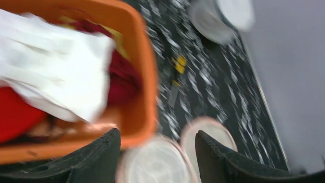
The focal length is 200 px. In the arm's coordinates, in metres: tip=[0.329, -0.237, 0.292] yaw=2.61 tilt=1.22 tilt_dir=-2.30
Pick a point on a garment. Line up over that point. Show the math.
Garment: at (50, 72)
Where the gripper would land: (92, 155)
Error right in the picture ~ -0.091 m
Error up in the picture ~ 0.116 m
Picture right, in the arm's axes = (cos(yaw), sin(yaw)) = (cos(2.61), sin(2.61)) = (-0.862, 0.507)
Picture up, in the arm's axes = (-sin(yaw), cos(yaw)) = (-0.507, -0.862)
Move = error right * picture right + error up * picture up = -0.091 * (-0.862, 0.507) + 0.116 * (-0.507, -0.862) = (0.020, -0.146) m
Goal = tip + move = (0.329, -0.237) + (0.020, -0.146) = (0.349, -0.383) m
Length of the move = sqrt(0.020**2 + (-0.146)**2) = 0.147 m
Already lined up (within 0.02 m)? 0.147 >= 0.02, so no
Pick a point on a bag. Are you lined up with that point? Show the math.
Bag: at (158, 173)
Where the gripper would land: (92, 155)
Error right in the picture ~ 0.142 m
Error up in the picture ~ -0.035 m
Picture right, in the arm's axes = (cos(yaw), sin(yaw)) = (cos(2.61), sin(2.61)) = (-0.862, 0.507)
Picture up, in the arm's axes = (-sin(yaw), cos(yaw)) = (-0.507, -0.862)
Move = error right * picture right + error up * picture up = 0.142 * (-0.862, 0.507) + (-0.035) * (-0.507, -0.862) = (-0.105, 0.102) m
Goal = tip + move = (0.329, -0.237) + (-0.105, 0.102) = (0.224, -0.135) m
Length of the move = sqrt((-0.105)**2 + 0.102**2) = 0.146 m
Lined up (within 0.02 m)? 0.146 >= 0.02, so no
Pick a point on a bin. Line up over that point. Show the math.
Bin: at (146, 90)
Where the gripper would land: (92, 155)
Error right in the picture ~ 0.067 m
Error up in the picture ~ 0.113 m
Picture right, in the arm's axes = (cos(yaw), sin(yaw)) = (cos(2.61), sin(2.61)) = (-0.862, 0.507)
Picture up, in the arm's axes = (-sin(yaw), cos(yaw)) = (-0.507, -0.862)
Move = error right * picture right + error up * picture up = 0.067 * (-0.862, 0.507) + 0.113 * (-0.507, -0.862) = (-0.115, -0.063) m
Goal = tip + move = (0.329, -0.237) + (-0.115, -0.063) = (0.214, -0.300) m
Length of the move = sqrt((-0.115)**2 + (-0.063)**2) = 0.131 m
Already lined up (within 0.02 m)? 0.131 >= 0.02, so no
